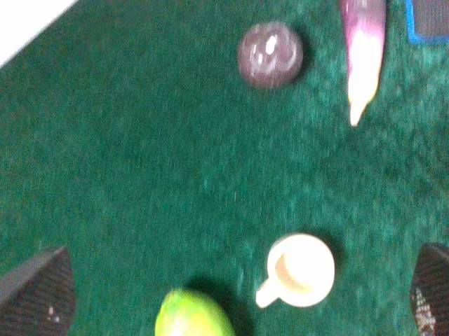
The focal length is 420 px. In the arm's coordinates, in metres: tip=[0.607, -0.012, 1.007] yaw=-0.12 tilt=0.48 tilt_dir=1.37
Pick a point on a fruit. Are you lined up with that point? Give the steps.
Fruit: at (189, 313)
Going straight down, the gripper lands at: (218, 224)
Gap right in the picture ≈ -0.026 m
Gap up in the picture ≈ -0.070 m
Picture right, in the arm's axes = (cos(yaw), sin(yaw)) = (cos(-0.12), sin(-0.12)) = (0.993, -0.120)
Picture up, in the arm's axes = (-sin(yaw), cos(yaw)) = (0.120, 0.993)
Move = gap right * picture right + gap up * picture up = -0.026 * (0.993, -0.120) + (-0.070) * (0.120, 0.993) = (-0.034, -0.066) m
Target = tip + move = (0.607, -0.012) + (-0.034, -0.066) = (0.573, -0.078) m
Length of the move = sqrt((-0.034)^2 + (-0.066)^2) = 0.074 m
Lined up (within 0.02 m)? 0.074 >= 0.02, so no
